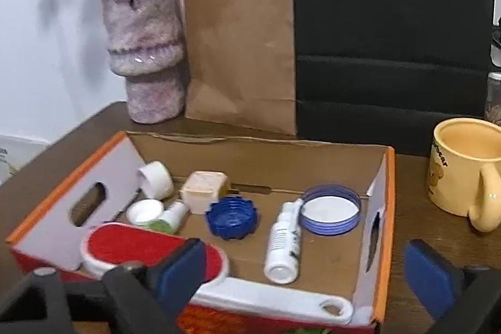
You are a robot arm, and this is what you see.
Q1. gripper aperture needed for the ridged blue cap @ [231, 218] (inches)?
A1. I'd estimate 2.1 inches.

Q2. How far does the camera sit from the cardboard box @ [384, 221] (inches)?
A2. Its depth is about 12.5 inches.

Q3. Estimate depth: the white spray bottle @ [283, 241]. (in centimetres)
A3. Roughly 36.1 centimetres.

